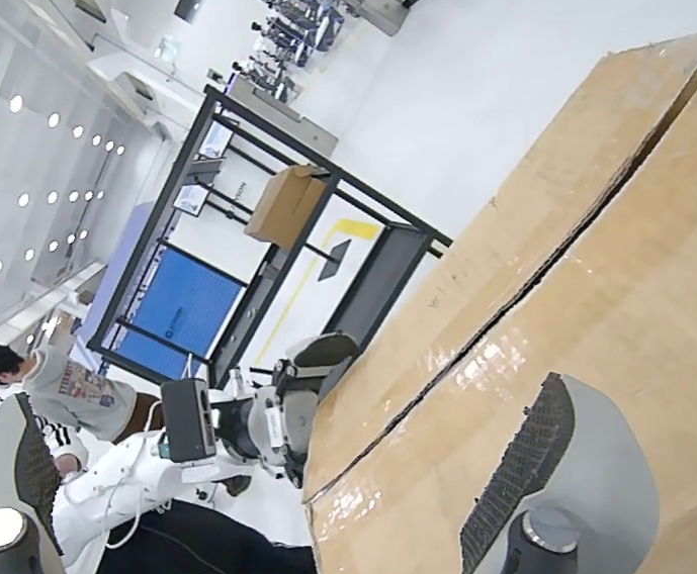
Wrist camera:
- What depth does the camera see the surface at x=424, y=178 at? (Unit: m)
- Around 2.51 m
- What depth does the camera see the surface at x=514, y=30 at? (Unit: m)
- Around 2.44 m
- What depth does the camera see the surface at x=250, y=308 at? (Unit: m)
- Around 1.53 m
